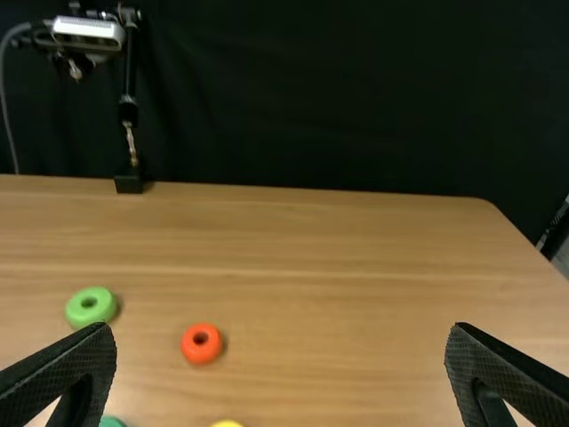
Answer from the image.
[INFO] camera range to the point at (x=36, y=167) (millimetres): 797
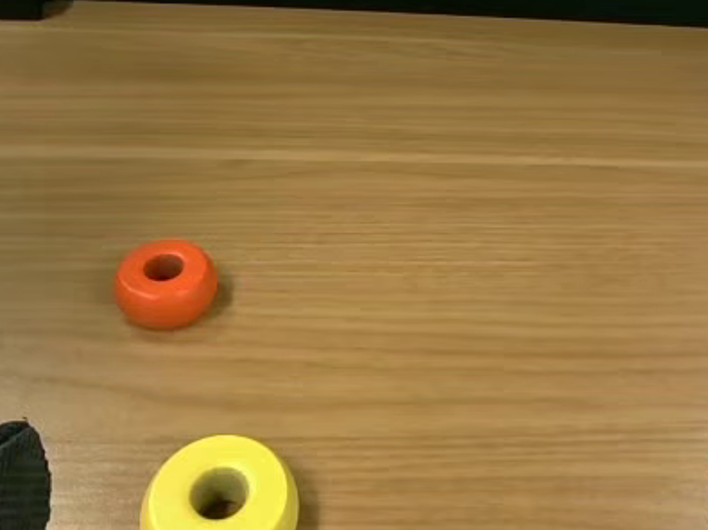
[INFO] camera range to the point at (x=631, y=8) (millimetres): 685
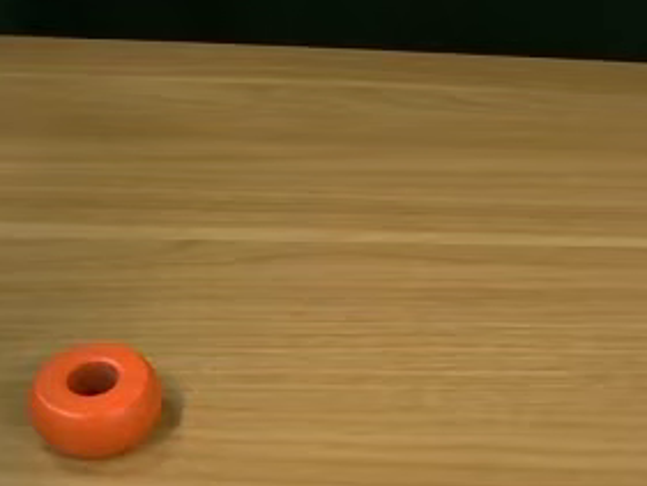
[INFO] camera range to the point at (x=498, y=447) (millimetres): 307
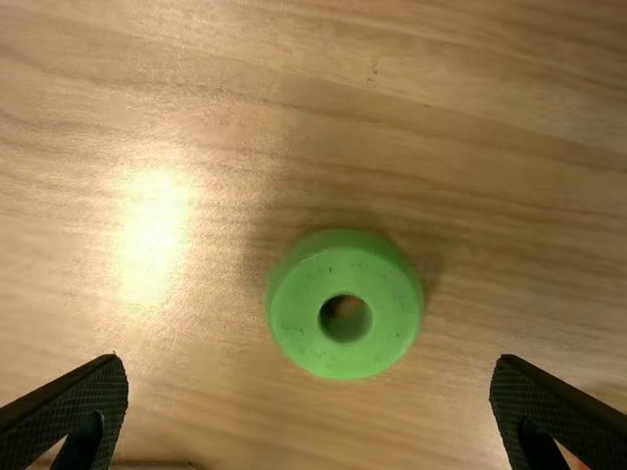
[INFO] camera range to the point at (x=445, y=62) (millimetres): 117
